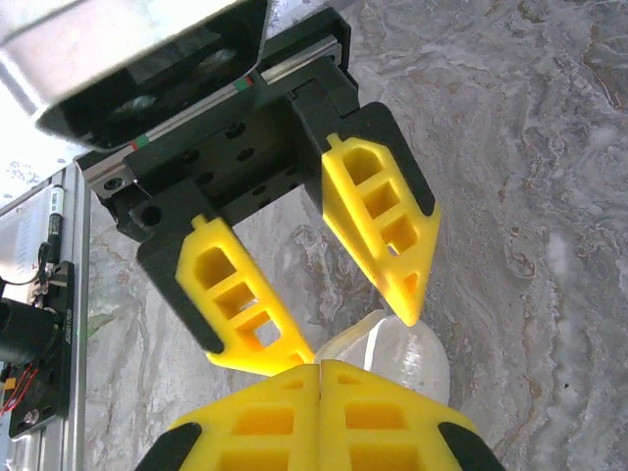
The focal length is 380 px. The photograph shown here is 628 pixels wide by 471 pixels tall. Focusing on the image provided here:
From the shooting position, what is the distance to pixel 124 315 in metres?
0.42

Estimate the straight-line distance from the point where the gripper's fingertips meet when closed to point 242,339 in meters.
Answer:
0.03

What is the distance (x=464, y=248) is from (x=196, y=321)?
251mm

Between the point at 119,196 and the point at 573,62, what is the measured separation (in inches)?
15.77

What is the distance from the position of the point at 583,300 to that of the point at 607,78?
0.20 m

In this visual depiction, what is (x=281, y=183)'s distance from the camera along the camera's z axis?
0.535 ft

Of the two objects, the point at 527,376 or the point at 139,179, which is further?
the point at 527,376

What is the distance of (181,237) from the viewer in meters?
0.11

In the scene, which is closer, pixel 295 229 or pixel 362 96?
pixel 295 229

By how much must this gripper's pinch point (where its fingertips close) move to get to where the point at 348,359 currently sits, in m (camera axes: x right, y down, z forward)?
(0.023, 0.052, 0.176)

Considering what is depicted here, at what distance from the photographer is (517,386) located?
0.825 feet

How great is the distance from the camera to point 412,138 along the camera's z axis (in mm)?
379

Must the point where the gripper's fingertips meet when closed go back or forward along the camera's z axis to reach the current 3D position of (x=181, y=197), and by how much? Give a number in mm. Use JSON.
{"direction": "forward", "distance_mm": 22}

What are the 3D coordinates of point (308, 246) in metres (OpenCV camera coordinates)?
(-0.006, 0.010, 0.368)

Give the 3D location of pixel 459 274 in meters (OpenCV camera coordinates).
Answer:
(0.113, 0.030, 0.300)

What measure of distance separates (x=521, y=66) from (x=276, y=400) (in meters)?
0.41

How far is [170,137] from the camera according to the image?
11.6cm

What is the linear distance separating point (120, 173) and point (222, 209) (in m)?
0.04

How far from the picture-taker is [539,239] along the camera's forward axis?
28.8cm

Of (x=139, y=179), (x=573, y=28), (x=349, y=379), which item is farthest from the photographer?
(x=573, y=28)

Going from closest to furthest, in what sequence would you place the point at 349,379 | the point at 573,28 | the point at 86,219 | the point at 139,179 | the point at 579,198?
the point at 349,379, the point at 139,179, the point at 579,198, the point at 573,28, the point at 86,219

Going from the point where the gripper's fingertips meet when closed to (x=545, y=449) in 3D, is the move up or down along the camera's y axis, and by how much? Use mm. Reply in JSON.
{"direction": "down", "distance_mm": 95}

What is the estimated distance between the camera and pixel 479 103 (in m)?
0.37

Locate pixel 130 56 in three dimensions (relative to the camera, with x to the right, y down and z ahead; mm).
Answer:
(-31, -30, 64)

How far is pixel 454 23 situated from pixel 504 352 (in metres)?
0.36

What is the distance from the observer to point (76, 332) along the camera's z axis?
44.1 cm

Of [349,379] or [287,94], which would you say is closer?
[349,379]
